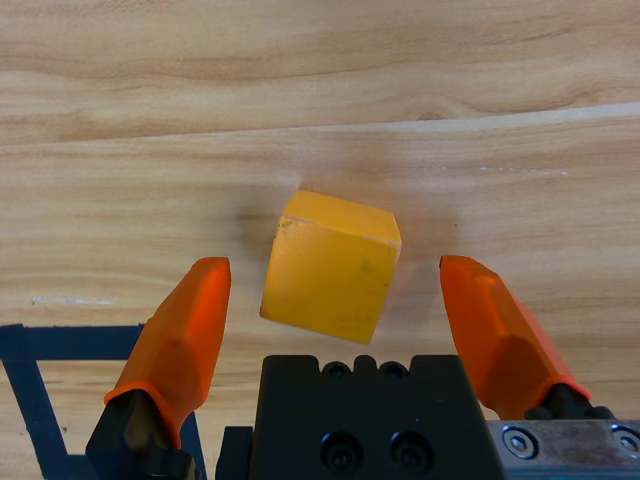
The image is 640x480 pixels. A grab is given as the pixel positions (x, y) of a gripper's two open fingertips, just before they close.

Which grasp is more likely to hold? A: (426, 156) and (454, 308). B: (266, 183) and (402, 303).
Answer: B

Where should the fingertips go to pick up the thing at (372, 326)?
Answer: [[257, 232], [410, 271]]

